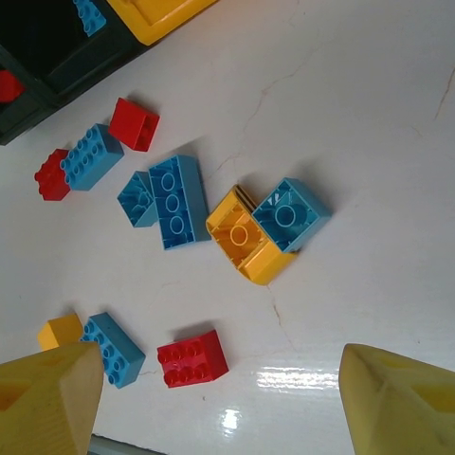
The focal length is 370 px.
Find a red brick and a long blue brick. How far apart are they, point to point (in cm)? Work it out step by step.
Red brick: at (191, 358), depth ~ 26.9 cm
Long blue brick: at (177, 201), depth ~ 26.4 cm
Gap in the image plane ~ 11.4 cm
Depth gap = 26.9 - 26.4 = 0.5 cm
Distance = sqrt(gap in the image plane**2 + depth gap**2) = sqrt(11.4**2 + 0.5**2) = 11.4 cm
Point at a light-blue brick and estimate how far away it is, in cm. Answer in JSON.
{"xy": [293, 213], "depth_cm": 21.3}
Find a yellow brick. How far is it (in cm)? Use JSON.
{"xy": [242, 242], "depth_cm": 23.5}
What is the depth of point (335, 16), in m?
0.213
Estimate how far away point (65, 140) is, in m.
0.383
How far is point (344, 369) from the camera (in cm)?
9.1
